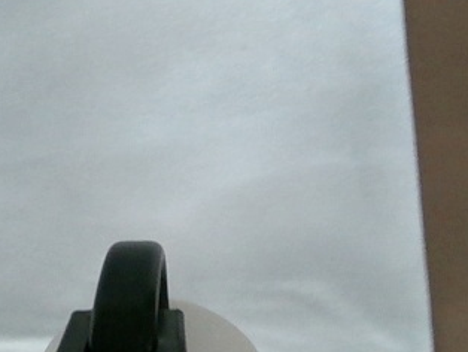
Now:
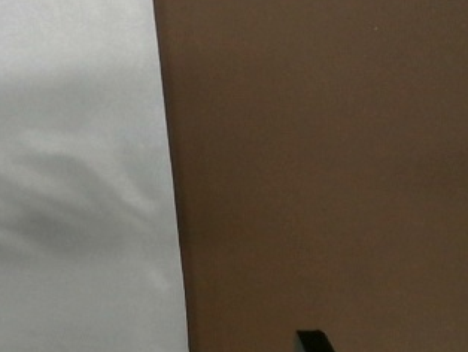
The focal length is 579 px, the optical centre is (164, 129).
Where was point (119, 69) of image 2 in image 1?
[333, 204]
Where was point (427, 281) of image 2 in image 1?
out of view
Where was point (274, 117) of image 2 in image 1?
out of view
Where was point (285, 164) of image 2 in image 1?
out of view
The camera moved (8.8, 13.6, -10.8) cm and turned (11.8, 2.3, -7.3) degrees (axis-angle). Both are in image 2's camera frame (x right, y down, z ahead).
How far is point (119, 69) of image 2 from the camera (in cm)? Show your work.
In image 1: (333, 204)
Lens distortion: small
Corrected for the turn = (333, 204) rotated by (-11.8, -2.3, 7.3) degrees = (297, 349)
Shift in y = 349 − 69 = 280 px
Pixels from centre = 349 − 129 = 220 px
Depth = (focal length × move down − pixels from centre × move ahead) ÷ shift = (579 × 13.6 − 220 × (-10.8)) ÷ 280 = (7874.4 − (-2376)) ÷ 280 = 10250.4 ÷ 280 = 36.6 cm
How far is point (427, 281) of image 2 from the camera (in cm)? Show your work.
In image 1: out of view, so can't triangulate
Estimated depth ≈ 38.2 cm
